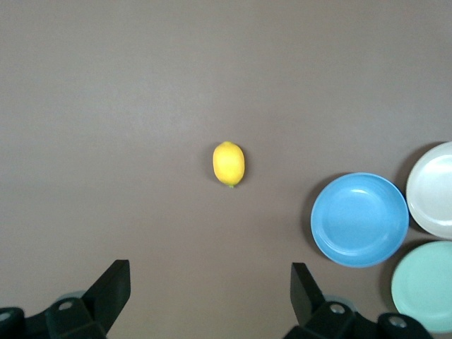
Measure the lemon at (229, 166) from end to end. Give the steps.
Real size ≈ 8.8 cm
Endpoints: (229, 141), (229, 186)
Size in pixels = 186 - 141 = 45 px
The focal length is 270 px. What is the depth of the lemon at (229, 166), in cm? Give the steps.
Distance = focal length · real size / size in pixels = 270 · 8.8 / 45 = 52.8 cm
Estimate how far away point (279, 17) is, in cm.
54.9
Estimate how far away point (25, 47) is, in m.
0.58
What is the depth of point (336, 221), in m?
0.58
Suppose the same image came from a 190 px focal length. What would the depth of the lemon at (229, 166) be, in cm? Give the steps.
Distance = focal length · real size / size in pixels = 190 · 8.8 / 45 = 37.2 cm
